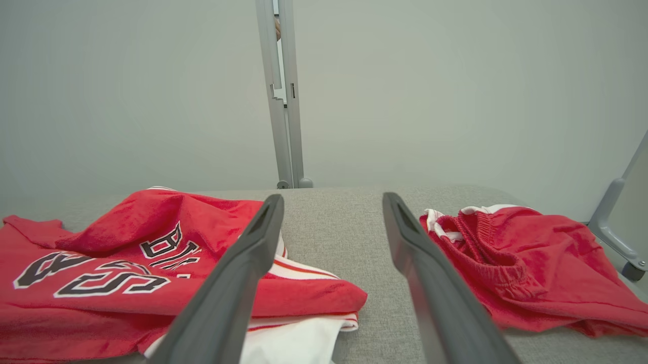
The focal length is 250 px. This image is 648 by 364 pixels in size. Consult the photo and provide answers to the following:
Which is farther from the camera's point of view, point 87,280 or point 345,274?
point 345,274

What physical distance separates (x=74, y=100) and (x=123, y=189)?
26.8cm

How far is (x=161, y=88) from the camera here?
617 millimetres

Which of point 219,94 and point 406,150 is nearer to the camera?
point 219,94

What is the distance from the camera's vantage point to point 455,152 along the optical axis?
2.263 ft

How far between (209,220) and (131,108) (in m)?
0.583

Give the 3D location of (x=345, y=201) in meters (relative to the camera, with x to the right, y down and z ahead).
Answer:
(0.035, 0.032, 0.388)

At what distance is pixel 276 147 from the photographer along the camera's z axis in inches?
27.18

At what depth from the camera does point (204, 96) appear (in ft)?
2.053

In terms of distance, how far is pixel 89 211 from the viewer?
37.4 cm

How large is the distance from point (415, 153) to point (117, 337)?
68.8cm

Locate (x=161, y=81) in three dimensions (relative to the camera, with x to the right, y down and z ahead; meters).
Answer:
(-0.402, -0.248, 0.609)

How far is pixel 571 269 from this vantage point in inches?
8.45

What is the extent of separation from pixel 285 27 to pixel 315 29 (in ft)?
0.228

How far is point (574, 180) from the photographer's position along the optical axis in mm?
716

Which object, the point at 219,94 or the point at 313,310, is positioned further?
the point at 219,94

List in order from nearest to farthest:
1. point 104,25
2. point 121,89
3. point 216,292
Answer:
point 216,292
point 104,25
point 121,89

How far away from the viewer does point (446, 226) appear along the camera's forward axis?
11.29 inches

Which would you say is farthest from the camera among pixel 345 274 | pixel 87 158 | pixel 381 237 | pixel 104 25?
pixel 87 158

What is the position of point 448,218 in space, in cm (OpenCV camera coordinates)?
(14.2, 4.2, 28.0)

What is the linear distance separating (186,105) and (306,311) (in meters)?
0.637

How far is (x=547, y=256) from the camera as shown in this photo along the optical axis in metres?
0.214

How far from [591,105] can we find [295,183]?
0.820m
